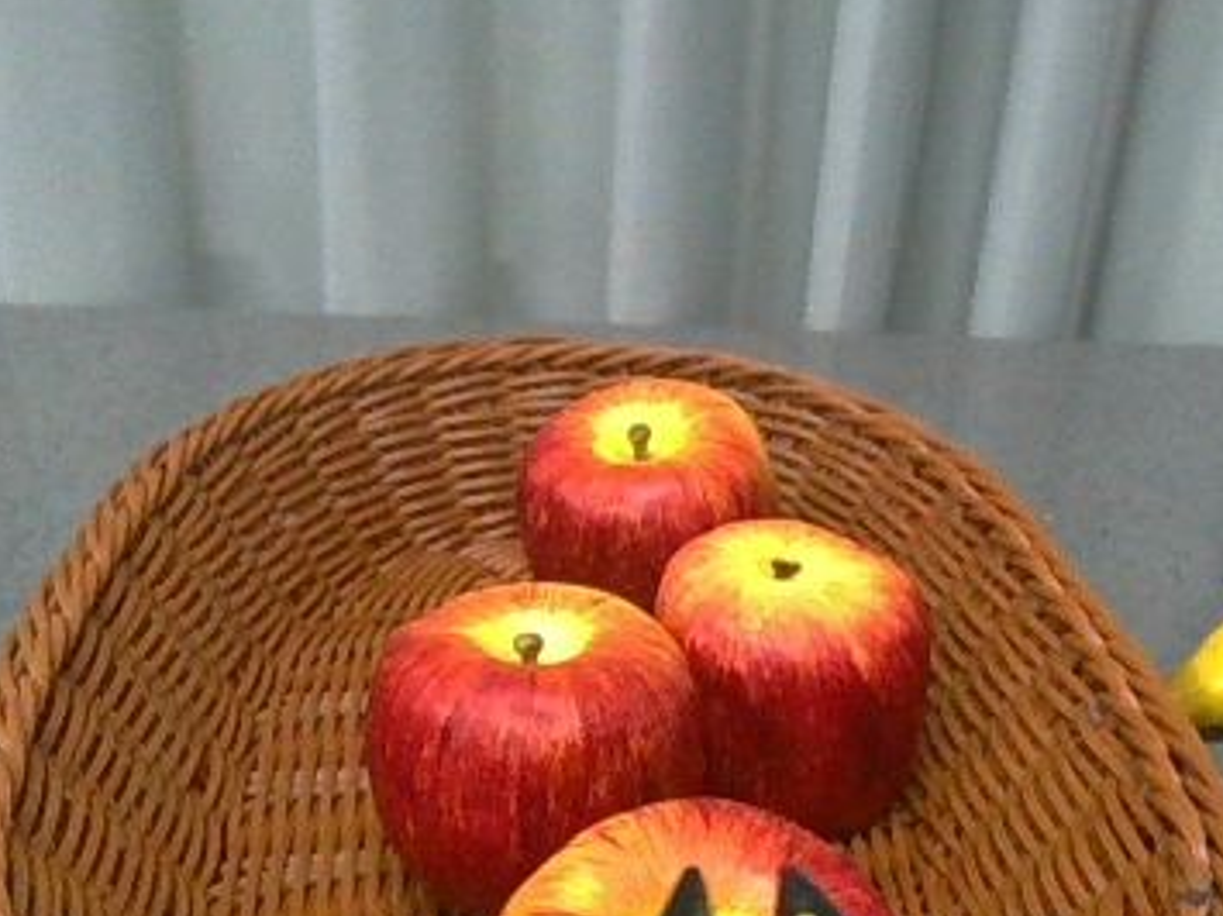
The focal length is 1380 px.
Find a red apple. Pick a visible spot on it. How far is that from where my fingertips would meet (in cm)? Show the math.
Where the fingertips would meet: pixel (711, 888), depth ≈ 10.2 cm
Red apple: pixel (535, 707), depth ≈ 26.1 cm
Forward = object depth - fingertip depth = 26.1 - 10.2 = 15.9 cm
Right of the fingertips ≈ -1.9 cm
Down from the fingertips ≈ -0.1 cm
Straight-line distance = √(forward² + right² + down²) = √(15.9² + (-1.9)² + (-0.1)²) = 16.0 cm
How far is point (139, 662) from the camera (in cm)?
32.2
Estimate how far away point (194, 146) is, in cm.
68.2
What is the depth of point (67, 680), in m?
0.29
